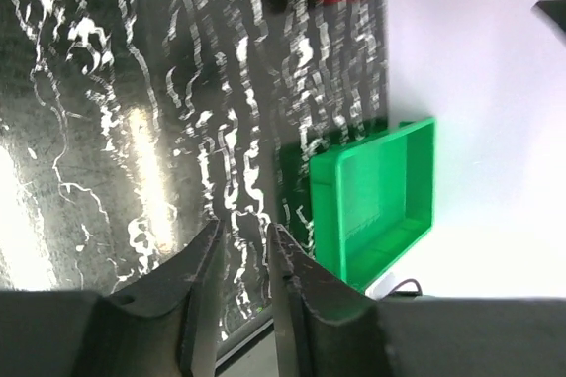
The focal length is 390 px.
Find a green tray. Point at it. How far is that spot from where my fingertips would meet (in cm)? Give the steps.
Where the fingertips would meet: pixel (245, 229), depth ~ 14.9 cm
Green tray: pixel (371, 183), depth ~ 73.9 cm
Forward = object depth - fingertip depth = 73.9 - 14.9 = 59.0 cm
Right of the fingertips ~ 23.3 cm
Down from the fingertips ~ -1.2 cm
Total distance = sqrt(forward**2 + right**2 + down**2) = sqrt(59.0**2 + 23.3**2 + (-1.2)**2) = 63.4 cm
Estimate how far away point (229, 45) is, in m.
0.453
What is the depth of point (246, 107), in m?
0.485
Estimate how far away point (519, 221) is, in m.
0.742
